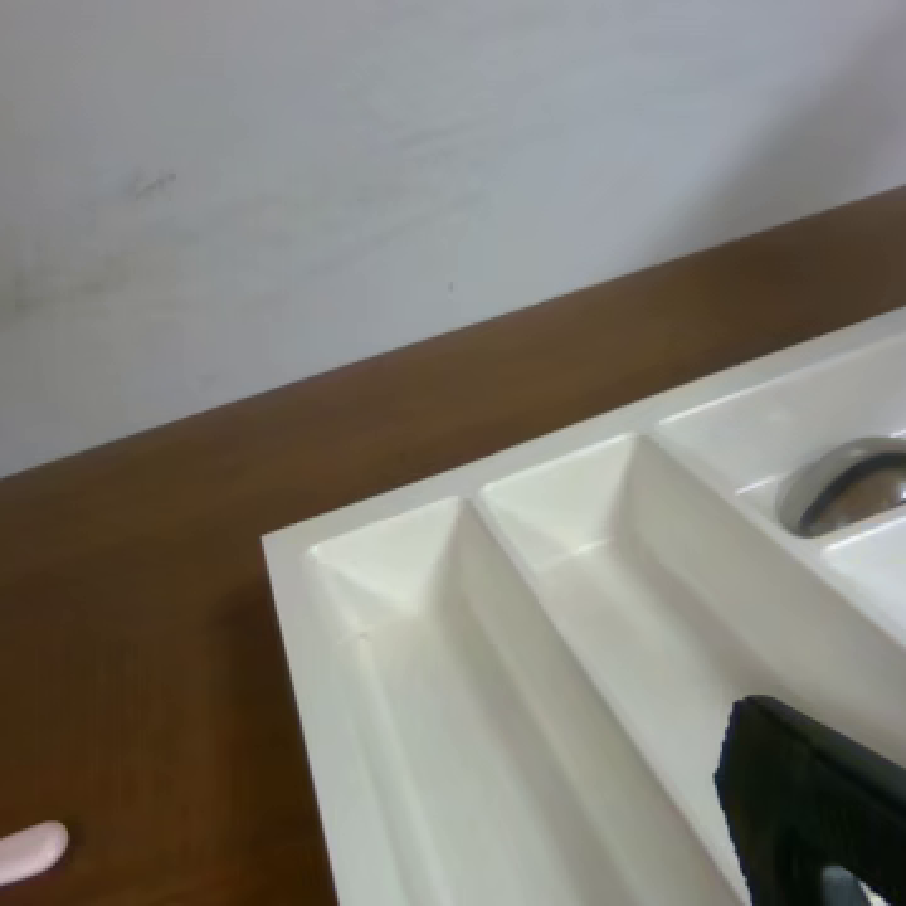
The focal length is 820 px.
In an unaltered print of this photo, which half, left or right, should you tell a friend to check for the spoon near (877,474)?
right
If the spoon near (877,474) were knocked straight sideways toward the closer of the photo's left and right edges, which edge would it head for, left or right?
right
